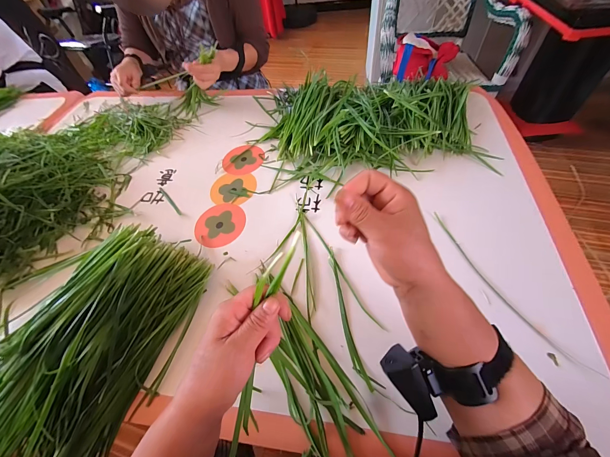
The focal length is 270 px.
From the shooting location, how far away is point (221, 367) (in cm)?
20.1

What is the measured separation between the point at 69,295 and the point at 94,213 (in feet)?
0.769

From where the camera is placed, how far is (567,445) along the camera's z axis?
217 millimetres

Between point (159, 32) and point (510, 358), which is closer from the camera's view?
point (510, 358)

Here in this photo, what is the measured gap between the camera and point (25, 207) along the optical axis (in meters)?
0.494

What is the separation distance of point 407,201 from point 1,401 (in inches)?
20.83

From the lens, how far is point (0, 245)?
47.2 centimetres

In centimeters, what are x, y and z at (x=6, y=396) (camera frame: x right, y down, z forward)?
(-36.8, 20.8, 33.1)

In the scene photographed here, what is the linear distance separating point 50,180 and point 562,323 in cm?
90.1

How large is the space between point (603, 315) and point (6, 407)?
761 millimetres

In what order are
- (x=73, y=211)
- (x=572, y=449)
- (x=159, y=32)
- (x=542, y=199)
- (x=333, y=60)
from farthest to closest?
1. (x=333, y=60)
2. (x=159, y=32)
3. (x=73, y=211)
4. (x=542, y=199)
5. (x=572, y=449)

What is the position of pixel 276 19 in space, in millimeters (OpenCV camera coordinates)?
(-248, -1804, 2316)

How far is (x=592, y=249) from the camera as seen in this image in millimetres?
1106

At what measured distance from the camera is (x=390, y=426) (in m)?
0.314

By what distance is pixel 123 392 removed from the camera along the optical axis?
1.139 feet

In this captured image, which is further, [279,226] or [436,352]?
[279,226]

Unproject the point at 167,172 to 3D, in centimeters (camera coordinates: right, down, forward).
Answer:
(-30.5, -12.4, 59.6)

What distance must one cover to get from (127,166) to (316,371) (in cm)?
59.8

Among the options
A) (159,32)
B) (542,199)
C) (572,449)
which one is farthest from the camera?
(159,32)

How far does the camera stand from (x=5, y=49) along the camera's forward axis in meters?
0.970

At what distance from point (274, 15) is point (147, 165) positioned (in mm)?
2376

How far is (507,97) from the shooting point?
157.1 centimetres

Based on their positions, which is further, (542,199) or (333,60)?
(333,60)
